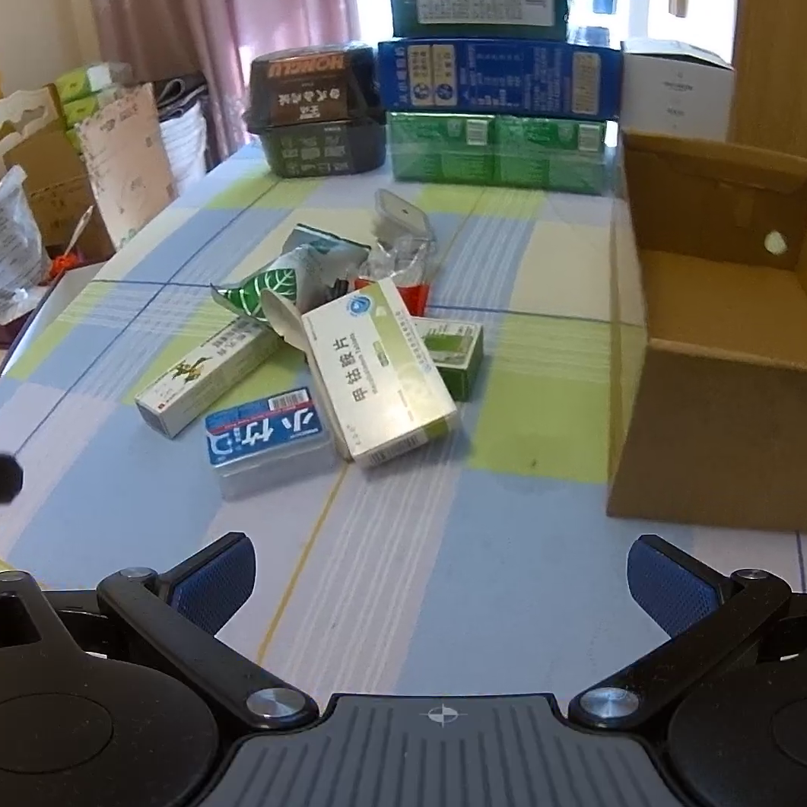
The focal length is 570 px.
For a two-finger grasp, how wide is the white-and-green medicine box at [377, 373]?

0.076 m.

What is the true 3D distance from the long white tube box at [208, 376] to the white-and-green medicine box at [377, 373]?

0.137 m.

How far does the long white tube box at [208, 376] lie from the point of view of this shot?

0.399 m.

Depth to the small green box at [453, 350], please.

0.397 m.

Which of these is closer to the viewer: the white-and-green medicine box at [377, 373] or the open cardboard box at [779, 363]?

The open cardboard box.

